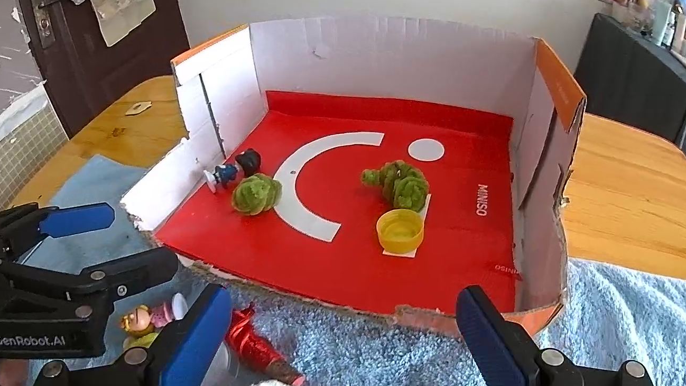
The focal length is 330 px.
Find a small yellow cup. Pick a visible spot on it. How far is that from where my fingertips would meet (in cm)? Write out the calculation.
Where the fingertips would meet: at (344, 291), depth ≈ 12.9 cm
Small yellow cup: at (398, 227), depth ≈ 21.3 cm
Ahead = object depth - fingertip depth = 21.3 - 12.9 = 8.4 cm
Right of the fingertips ≈ 3.6 cm
Down from the fingertips ≈ -1.9 cm
Straight-line distance = sqrt(ahead^2 + right^2 + down^2) = sqrt(8.4^2 + 3.6^2 + (-1.9)^2) = 9.3 cm
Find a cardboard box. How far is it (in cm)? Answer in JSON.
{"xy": [410, 62], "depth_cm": 27.1}
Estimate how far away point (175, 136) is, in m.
0.37
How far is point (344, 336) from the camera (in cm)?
17.1
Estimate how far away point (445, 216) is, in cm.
22.3
